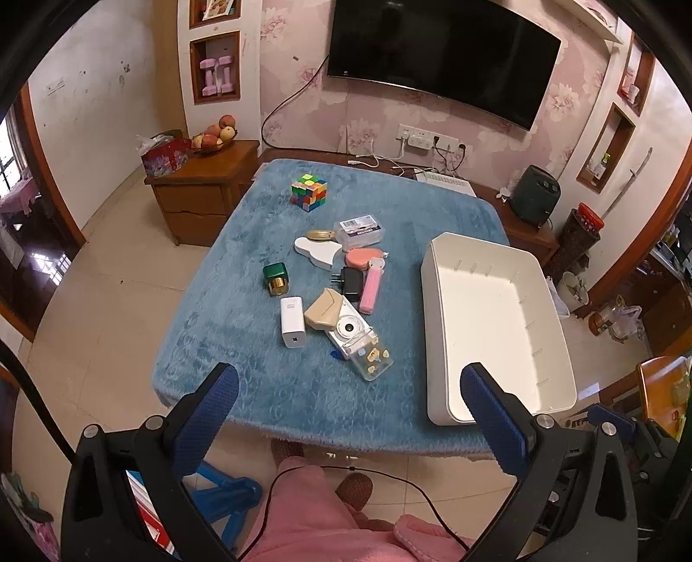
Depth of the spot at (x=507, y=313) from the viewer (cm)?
Roughly 44.8 centimeters.
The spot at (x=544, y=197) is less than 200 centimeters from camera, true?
Yes.
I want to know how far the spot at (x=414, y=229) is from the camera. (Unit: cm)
Estimated at 55.4 centimeters.
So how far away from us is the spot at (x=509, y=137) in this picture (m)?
Roughly 1.081 meters.
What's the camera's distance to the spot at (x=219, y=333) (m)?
It's roughly 0.369 meters from the lens.
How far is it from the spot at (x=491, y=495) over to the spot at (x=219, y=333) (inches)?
46.0 inches or so.
